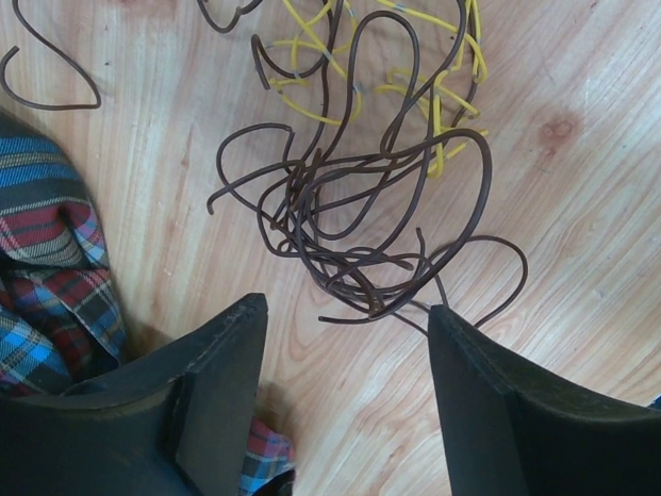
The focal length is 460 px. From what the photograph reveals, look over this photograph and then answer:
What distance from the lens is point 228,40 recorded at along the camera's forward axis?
0.182m

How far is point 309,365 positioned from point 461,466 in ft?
0.537

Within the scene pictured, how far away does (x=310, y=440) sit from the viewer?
0.943 feet

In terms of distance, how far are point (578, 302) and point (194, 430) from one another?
0.178 m

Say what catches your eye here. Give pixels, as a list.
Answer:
- loose brown strand (51, 106)

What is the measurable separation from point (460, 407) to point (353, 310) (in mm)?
130

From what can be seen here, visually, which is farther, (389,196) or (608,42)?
(389,196)

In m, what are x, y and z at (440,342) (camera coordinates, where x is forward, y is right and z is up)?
(0.123, 0.030, -0.025)

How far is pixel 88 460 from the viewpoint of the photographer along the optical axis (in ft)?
0.180

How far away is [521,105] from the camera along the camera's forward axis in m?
0.167

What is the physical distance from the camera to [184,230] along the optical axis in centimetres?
23.2

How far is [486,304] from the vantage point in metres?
0.211

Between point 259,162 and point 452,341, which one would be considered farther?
point 259,162

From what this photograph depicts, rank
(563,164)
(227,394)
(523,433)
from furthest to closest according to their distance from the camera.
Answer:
(563,164) → (227,394) → (523,433)

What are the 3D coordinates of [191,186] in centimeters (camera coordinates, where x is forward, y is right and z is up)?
(21.9, -6.5, 2.9)

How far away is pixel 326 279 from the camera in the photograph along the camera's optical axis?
8.64 inches

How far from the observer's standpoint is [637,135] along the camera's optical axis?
16.2cm

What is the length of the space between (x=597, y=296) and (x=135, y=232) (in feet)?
0.734
